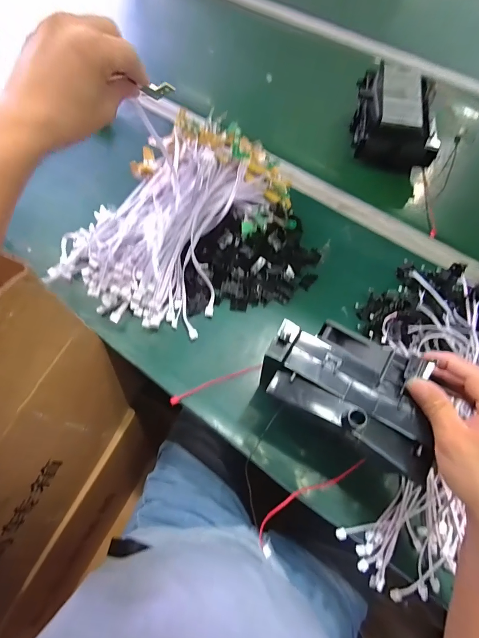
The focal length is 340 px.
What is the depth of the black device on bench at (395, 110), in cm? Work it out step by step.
Endpoints: (394, 64), (394, 172)
True span: about 19.3 cm
Span in the image = 172 - 64 = 108 px
Distance from the camera = focal length * true span / span in the image = 340 * 19.3 / 108 = 60.8 cm
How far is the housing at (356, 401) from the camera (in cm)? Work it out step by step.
Endpoints: (265, 353), (433, 457)
True span: about 18.2 cm
Span in the image = sqrt((433 - 265)^2 + (457 - 353)^2) = 198 px
Distance from the camera = focal length * true span / span in the image = 340 * 18.2 / 198 = 31.3 cm
